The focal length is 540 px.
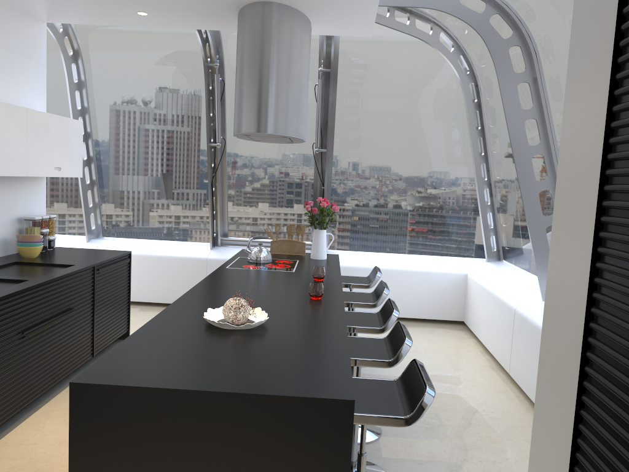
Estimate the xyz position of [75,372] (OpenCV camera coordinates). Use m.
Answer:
(-1.89, 1.08, 4.31)

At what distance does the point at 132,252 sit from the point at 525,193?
14.5ft

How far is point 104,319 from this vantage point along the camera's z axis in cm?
459

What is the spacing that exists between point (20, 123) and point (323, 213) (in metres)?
2.62

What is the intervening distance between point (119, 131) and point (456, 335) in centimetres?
454

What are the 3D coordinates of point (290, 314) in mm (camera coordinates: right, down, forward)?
(-135, 440, 3033)

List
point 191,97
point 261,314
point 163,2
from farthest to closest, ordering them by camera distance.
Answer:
point 191,97, point 163,2, point 261,314

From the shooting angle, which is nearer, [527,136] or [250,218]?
[527,136]

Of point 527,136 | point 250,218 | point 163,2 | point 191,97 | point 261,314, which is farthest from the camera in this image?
point 250,218

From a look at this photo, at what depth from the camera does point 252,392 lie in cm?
191

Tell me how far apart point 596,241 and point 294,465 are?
51.7 inches

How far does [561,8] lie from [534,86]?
0.81m

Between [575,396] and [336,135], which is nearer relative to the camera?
[575,396]

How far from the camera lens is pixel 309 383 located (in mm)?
2029

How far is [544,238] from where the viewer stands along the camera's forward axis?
450cm

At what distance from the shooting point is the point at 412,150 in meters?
6.38

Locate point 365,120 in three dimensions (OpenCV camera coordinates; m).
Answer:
(0.58, -1.33, 6.28)

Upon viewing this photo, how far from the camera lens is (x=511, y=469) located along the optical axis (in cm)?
317

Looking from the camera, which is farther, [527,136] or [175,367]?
[527,136]

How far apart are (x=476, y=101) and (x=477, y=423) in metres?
3.70

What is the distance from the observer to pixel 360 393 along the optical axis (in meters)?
2.26

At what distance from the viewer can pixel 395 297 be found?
6.41 meters

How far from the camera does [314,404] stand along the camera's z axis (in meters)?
1.90
